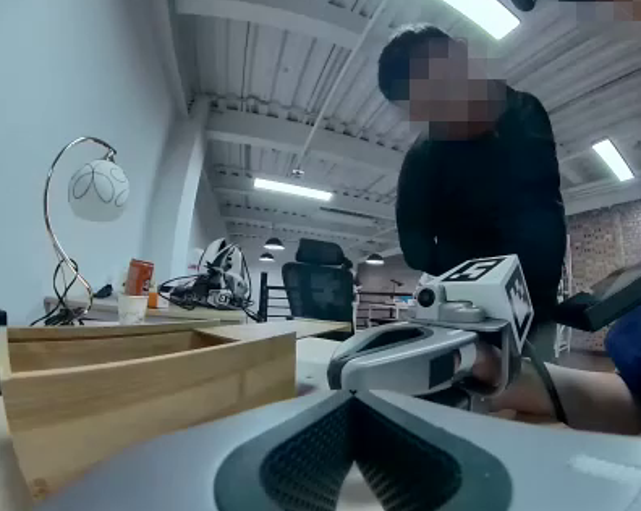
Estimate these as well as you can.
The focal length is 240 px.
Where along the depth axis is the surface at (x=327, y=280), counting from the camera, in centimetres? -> 151.3 centimetres.
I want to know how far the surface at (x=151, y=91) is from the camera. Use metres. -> 1.826 metres.
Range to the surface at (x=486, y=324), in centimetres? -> 15.4 centimetres.
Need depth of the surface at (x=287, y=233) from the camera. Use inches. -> 204.6 inches.
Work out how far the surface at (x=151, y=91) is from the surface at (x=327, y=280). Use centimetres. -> 234.1 centimetres.
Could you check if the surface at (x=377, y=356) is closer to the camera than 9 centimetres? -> No.
